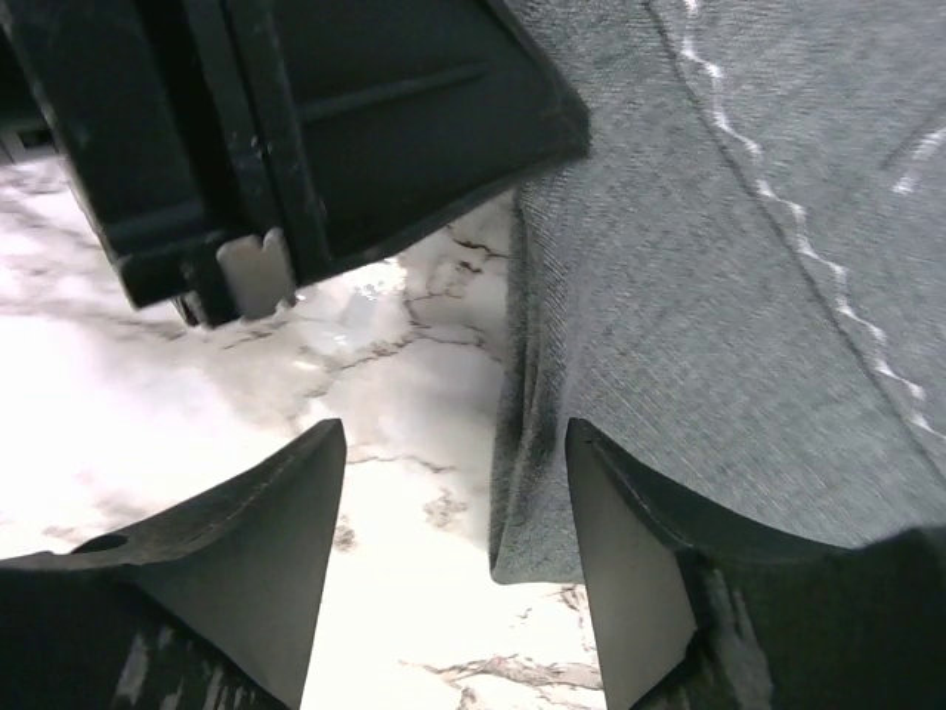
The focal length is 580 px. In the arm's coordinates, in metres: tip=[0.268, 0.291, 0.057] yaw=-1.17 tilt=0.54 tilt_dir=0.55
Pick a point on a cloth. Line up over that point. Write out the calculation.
Cloth: at (727, 281)
Spot straight below the gripper: (469, 376)
Offset right in the image ≈ 0.078 m
Offset up in the image ≈ 0.032 m
Image right, in the arm's axes = (cos(yaw), sin(yaw)) = (cos(-1.17), sin(-1.17)) = (0.390, -0.921)
Image up, in the arm's axes = (-sin(yaw), cos(yaw)) = (0.921, 0.390)
Move = offset right · image right + offset up · image up = 0.078 · (0.390, -0.921) + 0.032 · (0.921, 0.390) = (0.060, -0.059) m
Target = tip + move = (0.268, 0.291) + (0.060, -0.059) = (0.328, 0.232) m
Distance to move = √(0.060² + (-0.059)²) = 0.084 m
Lined up before moving (within 0.02 m)? 0.084 ≥ 0.02, so no
